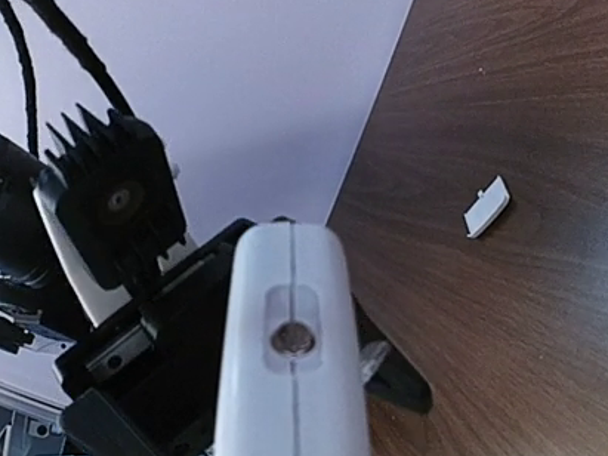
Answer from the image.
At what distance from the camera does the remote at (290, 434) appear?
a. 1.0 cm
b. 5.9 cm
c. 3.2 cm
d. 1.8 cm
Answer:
b. 5.9 cm
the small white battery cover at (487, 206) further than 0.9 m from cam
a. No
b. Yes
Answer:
a. No
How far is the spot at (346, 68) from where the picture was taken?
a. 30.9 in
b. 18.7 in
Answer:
a. 30.9 in
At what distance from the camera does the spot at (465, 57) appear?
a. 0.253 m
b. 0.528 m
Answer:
b. 0.528 m
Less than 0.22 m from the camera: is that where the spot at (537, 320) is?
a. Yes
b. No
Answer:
b. No
